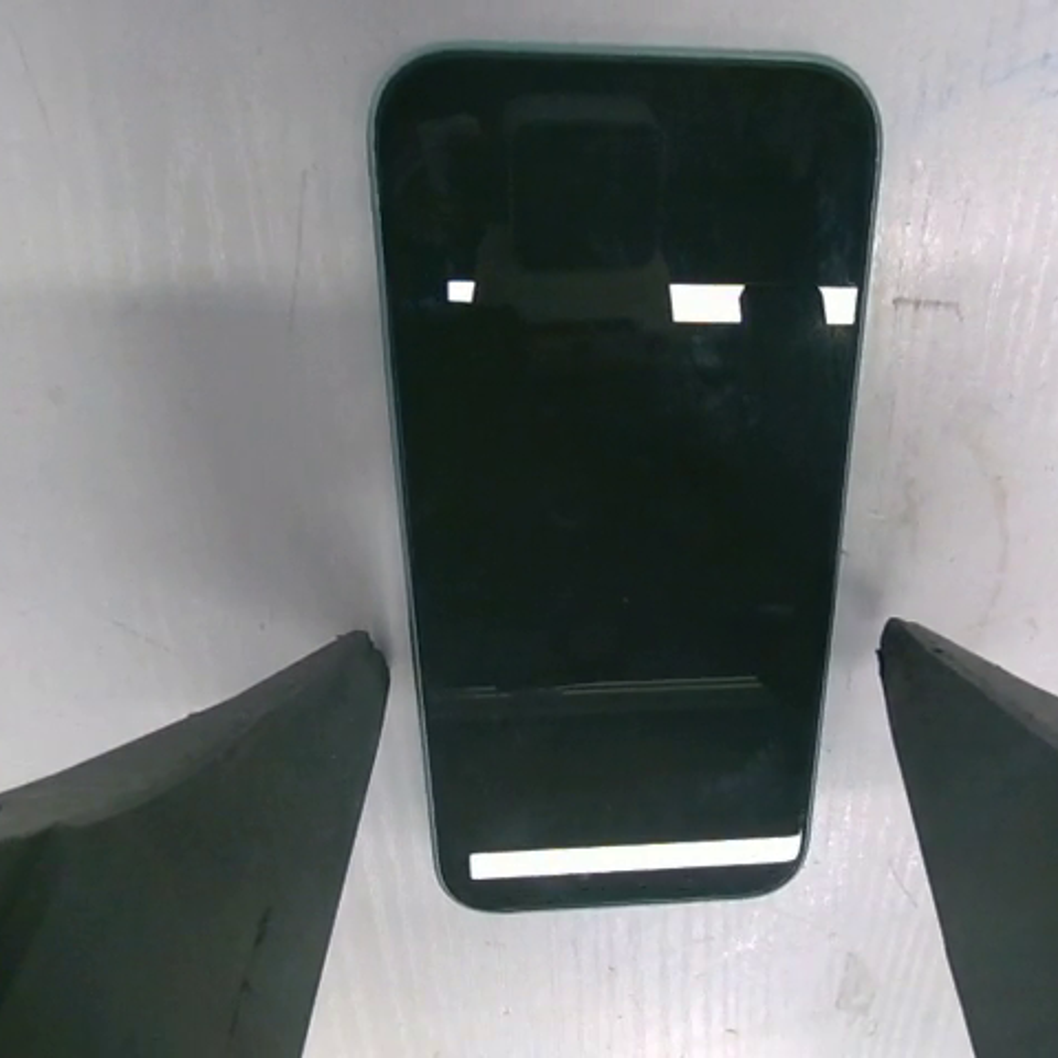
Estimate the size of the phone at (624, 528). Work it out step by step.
Physical size ≈ 15.1 cm
Endpoints: (624, 49), (624, 902)
Size in the image = 902 − 49 = 853 px
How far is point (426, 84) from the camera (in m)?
0.12
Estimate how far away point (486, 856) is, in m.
0.17
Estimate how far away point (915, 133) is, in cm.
12.7
